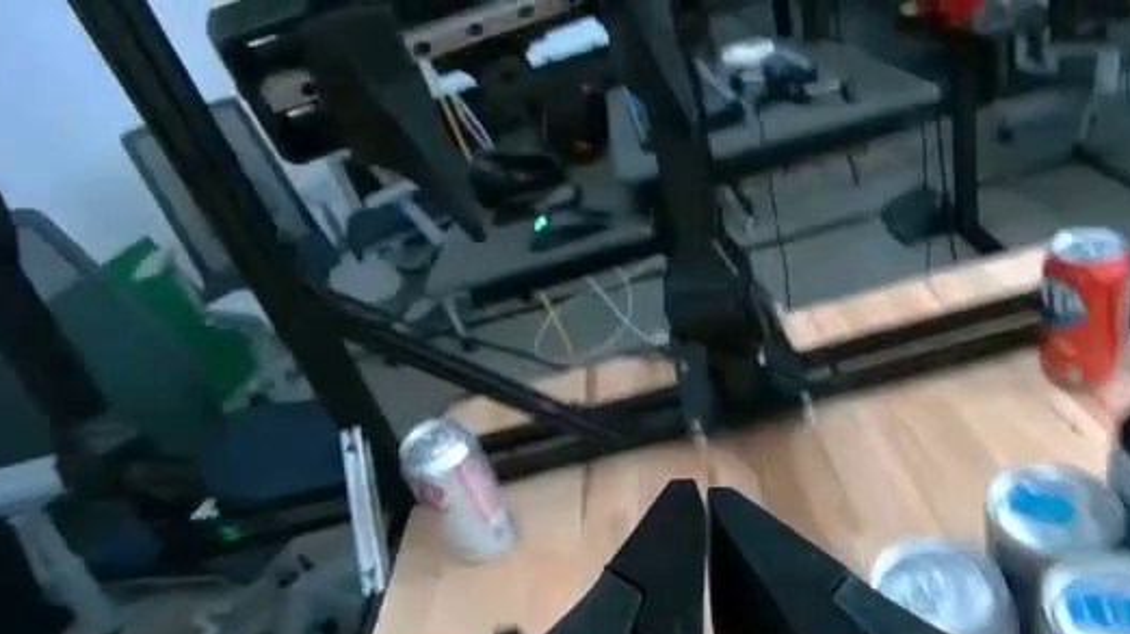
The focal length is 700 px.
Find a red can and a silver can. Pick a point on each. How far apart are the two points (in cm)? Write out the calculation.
Red can: at (1087, 267), depth ≈ 55.0 cm
Silver can: at (929, 574), depth ≈ 30.2 cm
Gap in the image plane ≈ 28.6 cm
Depth gap = 55.0 − 30.2 = 24.8 cm
Straight-line distance = √(gap in the image plane² + depth gap²) = √(28.6² + 24.8²) = 37.9 cm
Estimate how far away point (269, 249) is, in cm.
56.5
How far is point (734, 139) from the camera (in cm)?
99.2
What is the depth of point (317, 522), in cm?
74.0
